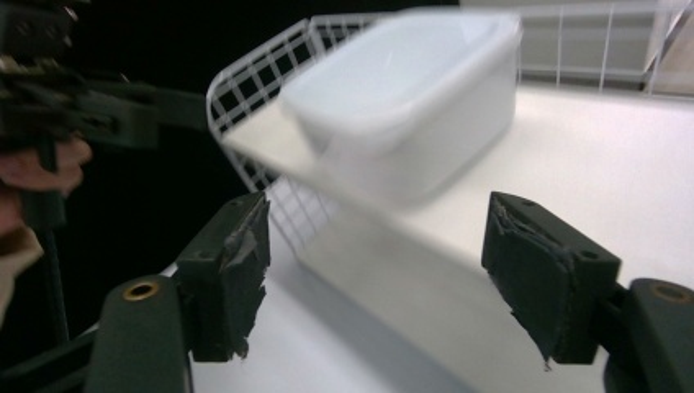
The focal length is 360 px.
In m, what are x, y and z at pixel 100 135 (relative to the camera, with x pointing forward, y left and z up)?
(0.195, 0.135, 0.034)

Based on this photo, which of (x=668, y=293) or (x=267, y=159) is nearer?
(x=668, y=293)

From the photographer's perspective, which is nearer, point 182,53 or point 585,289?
point 585,289

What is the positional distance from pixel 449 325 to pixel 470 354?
3.3cm

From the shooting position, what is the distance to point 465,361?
0.312 m

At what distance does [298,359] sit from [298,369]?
0.035ft

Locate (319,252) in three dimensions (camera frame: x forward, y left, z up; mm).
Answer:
(466, 34, -74)

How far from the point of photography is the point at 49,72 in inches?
9.02

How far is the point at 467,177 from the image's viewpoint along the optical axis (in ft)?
0.794

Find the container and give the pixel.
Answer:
(410, 90)

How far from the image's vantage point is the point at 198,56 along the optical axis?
59.9cm

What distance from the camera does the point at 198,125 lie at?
25.7 centimetres

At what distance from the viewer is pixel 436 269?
1.276 feet

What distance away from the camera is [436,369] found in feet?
1.083

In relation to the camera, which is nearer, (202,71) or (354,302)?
(354,302)

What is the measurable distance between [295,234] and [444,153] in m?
0.339

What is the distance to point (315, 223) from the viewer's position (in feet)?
1.739
